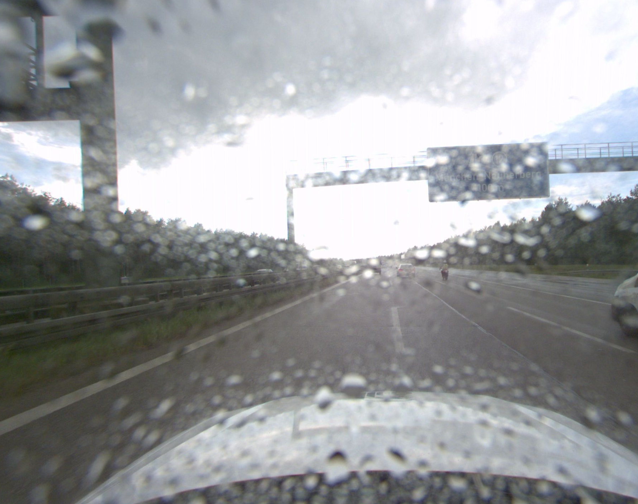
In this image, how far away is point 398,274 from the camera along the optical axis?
33.2 meters

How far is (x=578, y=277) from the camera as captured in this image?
2888 centimetres

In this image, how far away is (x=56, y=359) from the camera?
5.80m

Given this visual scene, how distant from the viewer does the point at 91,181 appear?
885 centimetres

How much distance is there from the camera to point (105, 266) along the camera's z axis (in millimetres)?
8914

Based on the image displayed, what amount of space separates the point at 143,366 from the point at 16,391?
2023 mm

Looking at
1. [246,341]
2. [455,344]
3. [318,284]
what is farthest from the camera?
[318,284]

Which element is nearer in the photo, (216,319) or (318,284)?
(216,319)

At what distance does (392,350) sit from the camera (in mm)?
6028

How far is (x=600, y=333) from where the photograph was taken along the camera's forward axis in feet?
20.9

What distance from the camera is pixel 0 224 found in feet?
159

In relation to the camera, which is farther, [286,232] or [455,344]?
[286,232]

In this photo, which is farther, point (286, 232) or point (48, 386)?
point (286, 232)

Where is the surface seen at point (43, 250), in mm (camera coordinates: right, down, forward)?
(-37503, -105, 56125)

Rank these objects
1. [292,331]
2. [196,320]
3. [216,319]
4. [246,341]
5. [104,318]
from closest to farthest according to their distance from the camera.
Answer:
[104,318] → [246,341] → [292,331] → [196,320] → [216,319]

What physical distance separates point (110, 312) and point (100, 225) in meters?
2.35

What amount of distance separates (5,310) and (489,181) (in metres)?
22.1

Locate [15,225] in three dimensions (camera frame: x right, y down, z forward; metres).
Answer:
(-37.52, -3.17, 51.71)

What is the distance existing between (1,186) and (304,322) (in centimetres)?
5584

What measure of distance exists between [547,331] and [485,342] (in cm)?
194

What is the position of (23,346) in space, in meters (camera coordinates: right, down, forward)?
(-3.94, 1.29, 5.52)

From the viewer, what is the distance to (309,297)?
16.8m

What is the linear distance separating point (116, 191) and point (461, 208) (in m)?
18.7
